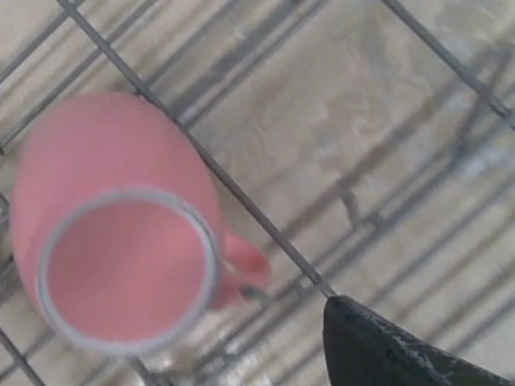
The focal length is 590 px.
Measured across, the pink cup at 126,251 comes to 7.2 cm.
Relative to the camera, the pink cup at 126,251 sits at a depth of 17.9 cm.
